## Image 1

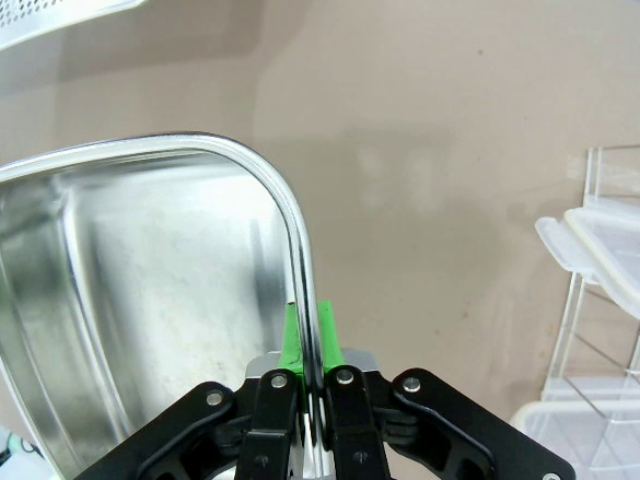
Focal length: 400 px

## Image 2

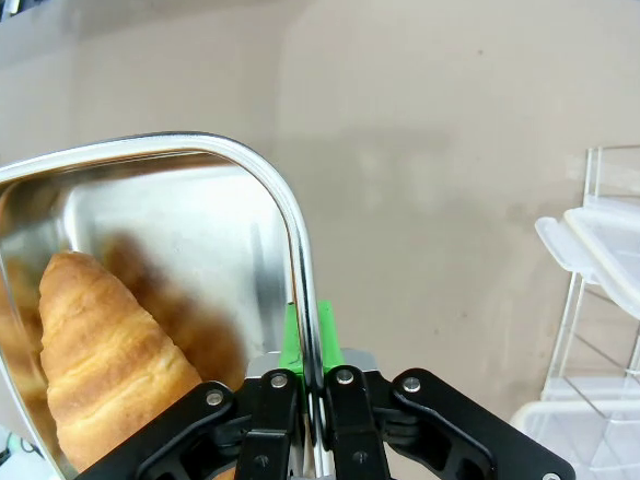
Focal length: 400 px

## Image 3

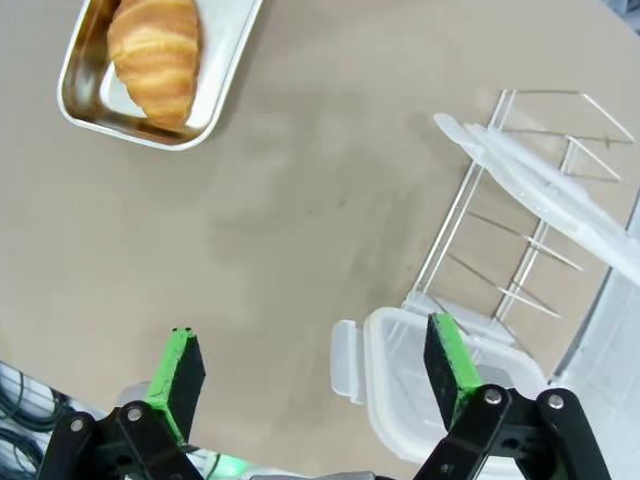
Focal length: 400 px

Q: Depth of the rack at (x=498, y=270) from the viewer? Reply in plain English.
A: Relative to the camera, the rack at (x=498, y=270) sits at a depth of 34 centimetres.
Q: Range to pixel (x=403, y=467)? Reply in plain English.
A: Along the camera's viewing axis, pixel (x=403, y=467) is 40 centimetres out.
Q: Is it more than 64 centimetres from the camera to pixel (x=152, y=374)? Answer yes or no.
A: No
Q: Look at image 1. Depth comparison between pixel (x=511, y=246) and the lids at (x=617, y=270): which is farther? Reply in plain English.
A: Looking at pixel (x=511, y=246) and the lids at (x=617, y=270), the one further back is pixel (x=511, y=246).
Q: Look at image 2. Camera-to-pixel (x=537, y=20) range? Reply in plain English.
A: The estimated depth of pixel (x=537, y=20) from the camera is 26 centimetres.
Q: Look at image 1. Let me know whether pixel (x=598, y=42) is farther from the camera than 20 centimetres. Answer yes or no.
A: Yes
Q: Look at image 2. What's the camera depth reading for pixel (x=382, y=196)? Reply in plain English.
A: Seen from the camera, pixel (x=382, y=196) lies at a depth of 30 centimetres.
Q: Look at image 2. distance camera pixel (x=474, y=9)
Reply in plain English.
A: The distance between the lens and pixel (x=474, y=9) is 27 centimetres.
